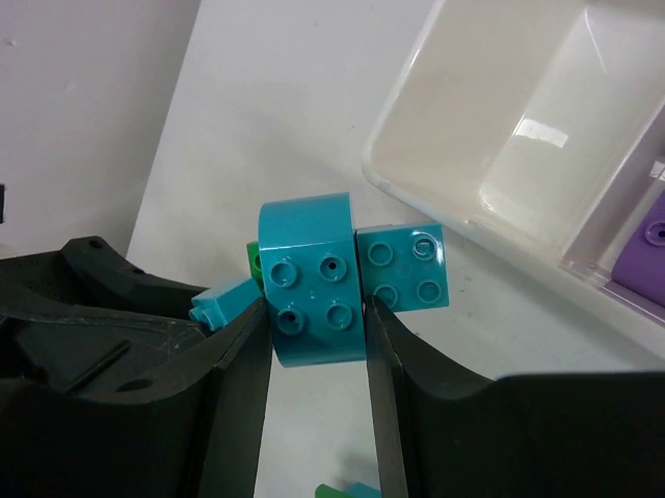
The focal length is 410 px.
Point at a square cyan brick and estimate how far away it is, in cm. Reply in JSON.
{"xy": [404, 266], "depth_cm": 14.6}
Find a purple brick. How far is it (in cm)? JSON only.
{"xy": [649, 244], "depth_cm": 14.9}
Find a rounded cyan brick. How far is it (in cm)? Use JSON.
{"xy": [310, 281], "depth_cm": 13.4}
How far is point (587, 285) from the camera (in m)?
0.197
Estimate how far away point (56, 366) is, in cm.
17.3
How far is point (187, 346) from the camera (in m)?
0.162
